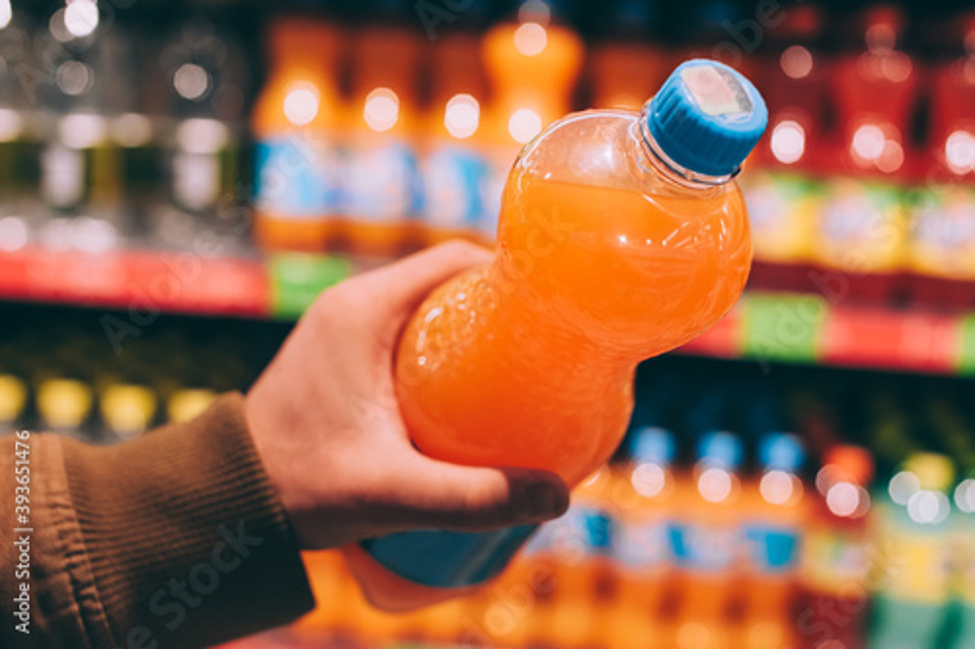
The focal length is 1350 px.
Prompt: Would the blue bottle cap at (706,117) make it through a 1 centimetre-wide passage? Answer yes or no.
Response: No

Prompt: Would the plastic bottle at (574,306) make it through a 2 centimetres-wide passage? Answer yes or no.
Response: No

